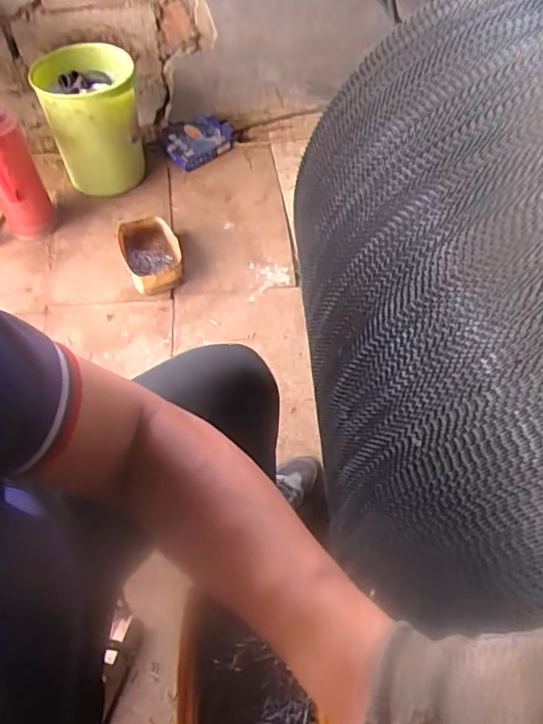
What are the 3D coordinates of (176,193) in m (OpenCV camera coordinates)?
(-0.236, -0.419, 1.413)

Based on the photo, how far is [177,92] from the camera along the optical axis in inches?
57.11

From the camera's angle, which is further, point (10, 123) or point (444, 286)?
point (10, 123)

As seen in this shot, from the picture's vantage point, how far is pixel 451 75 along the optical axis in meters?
0.568

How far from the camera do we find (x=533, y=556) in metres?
0.351

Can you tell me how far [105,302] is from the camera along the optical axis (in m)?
1.222

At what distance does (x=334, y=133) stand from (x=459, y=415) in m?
0.424

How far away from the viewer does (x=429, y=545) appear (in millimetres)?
415

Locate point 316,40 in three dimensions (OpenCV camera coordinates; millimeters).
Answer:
(110, -798, 1436)

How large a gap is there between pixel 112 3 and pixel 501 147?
1.107 m

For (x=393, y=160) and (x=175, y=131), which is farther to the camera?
(x=175, y=131)

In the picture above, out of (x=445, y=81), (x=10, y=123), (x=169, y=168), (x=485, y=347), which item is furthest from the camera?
(x=169, y=168)

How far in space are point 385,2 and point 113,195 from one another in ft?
2.572

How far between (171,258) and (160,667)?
2.734 ft

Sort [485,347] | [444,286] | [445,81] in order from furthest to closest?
[445,81]
[444,286]
[485,347]

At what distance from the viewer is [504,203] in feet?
1.548

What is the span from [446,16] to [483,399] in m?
0.447

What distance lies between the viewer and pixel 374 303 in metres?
0.540

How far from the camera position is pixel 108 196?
1.403 m

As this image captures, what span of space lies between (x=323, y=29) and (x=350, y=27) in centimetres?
6.4

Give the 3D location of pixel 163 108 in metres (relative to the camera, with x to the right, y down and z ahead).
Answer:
(-0.275, -0.644, 1.451)

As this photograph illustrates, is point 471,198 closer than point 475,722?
No

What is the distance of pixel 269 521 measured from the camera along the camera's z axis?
0.347 metres
